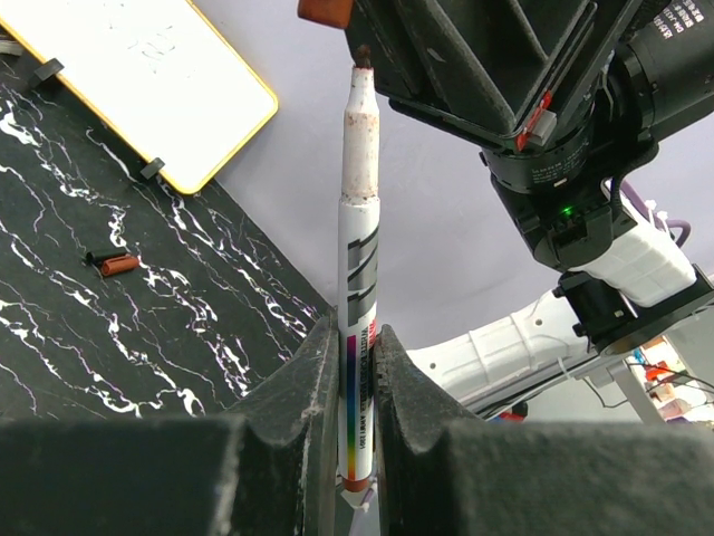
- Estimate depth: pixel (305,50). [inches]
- It's 26.9 in away.
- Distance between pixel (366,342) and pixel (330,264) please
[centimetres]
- About 68.5 cm.
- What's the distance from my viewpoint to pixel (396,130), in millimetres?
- Pixel (396,130) sits about 705 mm away.
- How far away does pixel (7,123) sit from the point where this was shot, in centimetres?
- 48.9 cm, roughly.
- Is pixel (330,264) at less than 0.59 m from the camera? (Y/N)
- N.
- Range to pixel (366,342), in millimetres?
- Roughly 126 mm from the viewpoint.
